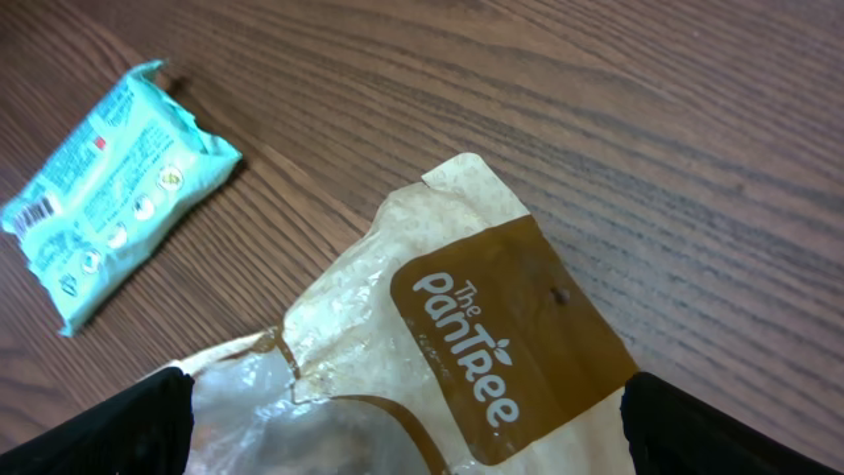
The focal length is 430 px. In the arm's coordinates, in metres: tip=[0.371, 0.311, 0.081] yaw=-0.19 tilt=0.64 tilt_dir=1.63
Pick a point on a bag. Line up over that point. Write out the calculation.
Bag: at (488, 331)
Where the gripper would land: (439, 372)
Error right in the image ≈ 0.015 m
Error up in the image ≈ 0.012 m
Image right, in the arm's axes = (cos(yaw), sin(yaw)) = (cos(-0.19), sin(-0.19)) = (0.982, -0.189)
Image up, in the arm's axes = (-sin(yaw), cos(yaw)) = (0.189, 0.982)
Move = error right * image right + error up * image up = 0.015 * (0.982, -0.189) + 0.012 * (0.189, 0.982) = (0.017, 0.009) m
New position = tip + move = (0.371, 0.311) + (0.017, 0.009) = (0.388, 0.320) m
Distance to move = sqrt(0.017^2 + 0.009^2) = 0.019 m
Already lined up (within 0.02 m)? 0.019 < 0.02, so yes
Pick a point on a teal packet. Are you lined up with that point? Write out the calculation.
Teal packet: at (112, 191)
Where the gripper would land: (439, 372)
Error right in the image ≈ -0.162 m
Error up in the image ≈ 0.074 m
Image right, in the arm's axes = (cos(yaw), sin(yaw)) = (cos(-0.19), sin(-0.19)) = (0.982, -0.189)
Image up, in the arm's axes = (-sin(yaw), cos(yaw)) = (0.189, 0.982)
Move = error right * image right + error up * image up = -0.162 * (0.982, -0.189) + 0.074 * (0.189, 0.982) = (-0.145, 0.103) m
New position = tip + move = (0.371, 0.311) + (-0.145, 0.103) = (0.226, 0.414) m
Distance to move = sqrt((-0.145)^2 + 0.103^2) = 0.178 m
Lined up (within 0.02 m)? 0.178 >= 0.02, so no
